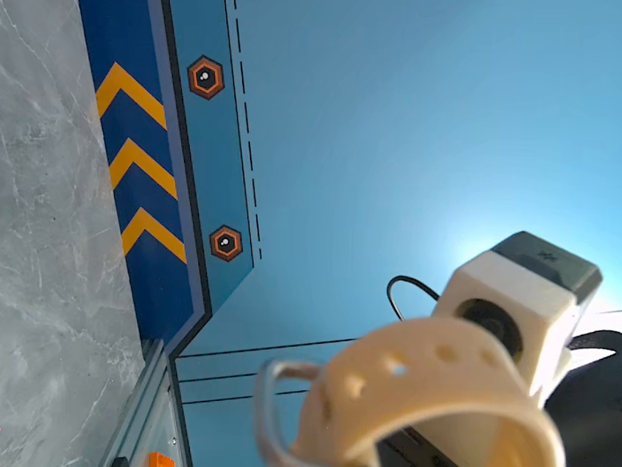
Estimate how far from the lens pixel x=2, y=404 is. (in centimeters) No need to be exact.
About 29 centimeters
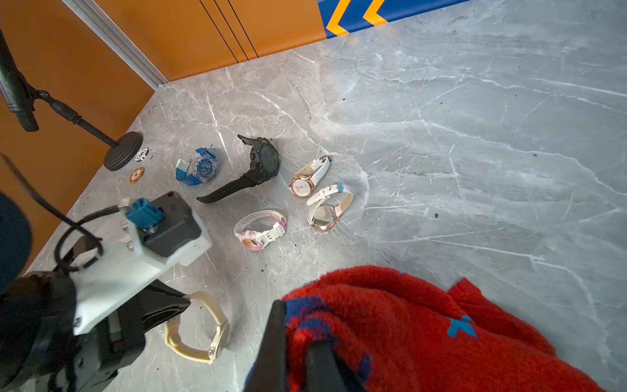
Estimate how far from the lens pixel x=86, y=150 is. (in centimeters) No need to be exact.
About 60 centimeters
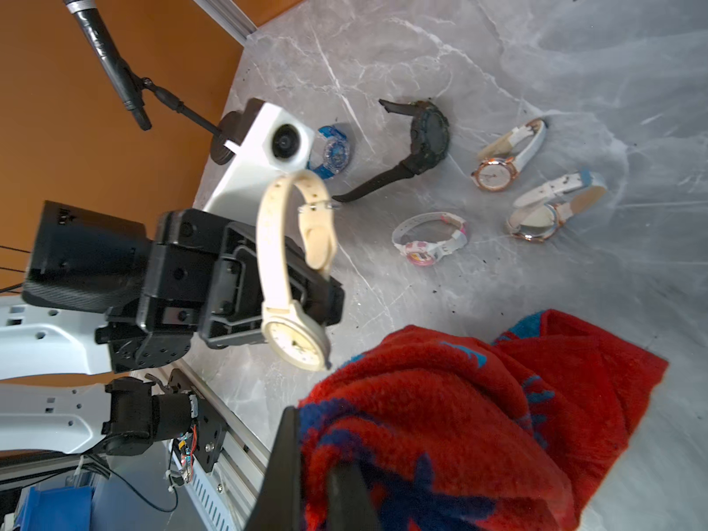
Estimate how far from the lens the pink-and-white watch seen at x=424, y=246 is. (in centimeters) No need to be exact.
About 28 centimeters
